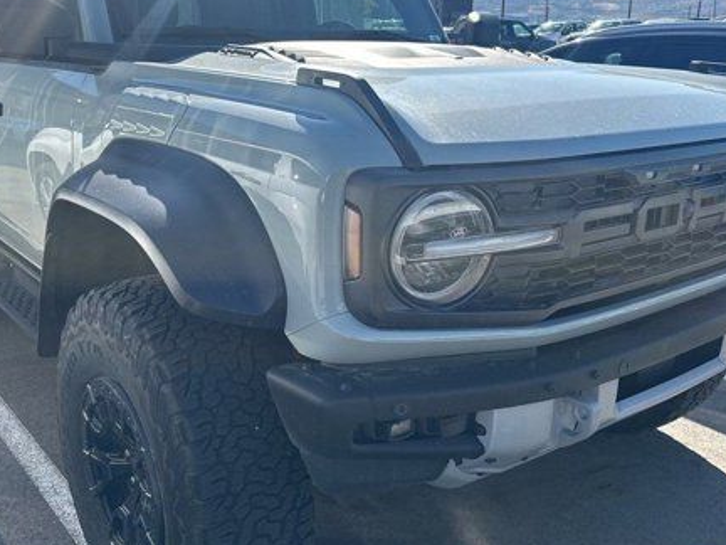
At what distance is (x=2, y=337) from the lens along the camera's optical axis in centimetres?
457

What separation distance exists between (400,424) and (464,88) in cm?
92

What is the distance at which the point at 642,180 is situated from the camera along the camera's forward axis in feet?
6.94

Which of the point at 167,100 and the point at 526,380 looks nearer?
the point at 526,380

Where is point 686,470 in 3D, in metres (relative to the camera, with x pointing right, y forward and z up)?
(1.29, 3.41, -0.79)

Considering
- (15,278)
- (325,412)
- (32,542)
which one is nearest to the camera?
(325,412)

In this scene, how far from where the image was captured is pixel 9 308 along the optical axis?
335cm

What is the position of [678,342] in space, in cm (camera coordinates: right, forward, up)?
(85, 227, -19)

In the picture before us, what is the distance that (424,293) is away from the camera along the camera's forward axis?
188 centimetres

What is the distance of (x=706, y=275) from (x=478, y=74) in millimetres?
891

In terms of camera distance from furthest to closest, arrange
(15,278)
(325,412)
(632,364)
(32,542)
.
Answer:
1. (15,278)
2. (32,542)
3. (632,364)
4. (325,412)

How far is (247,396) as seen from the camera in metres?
2.02

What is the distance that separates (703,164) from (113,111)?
1.72 metres

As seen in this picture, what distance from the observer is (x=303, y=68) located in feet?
6.76

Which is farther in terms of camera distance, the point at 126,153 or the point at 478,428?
the point at 126,153

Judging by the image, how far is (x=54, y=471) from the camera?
3.22m

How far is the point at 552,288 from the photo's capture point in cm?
199

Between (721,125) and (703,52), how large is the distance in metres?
2.98

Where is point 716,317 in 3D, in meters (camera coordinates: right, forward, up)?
(1.01, 2.41, -0.13)

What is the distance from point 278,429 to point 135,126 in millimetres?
1000

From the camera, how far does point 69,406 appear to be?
245cm

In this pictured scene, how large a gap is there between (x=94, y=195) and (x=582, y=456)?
2.27 metres

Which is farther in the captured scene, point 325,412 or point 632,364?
point 632,364
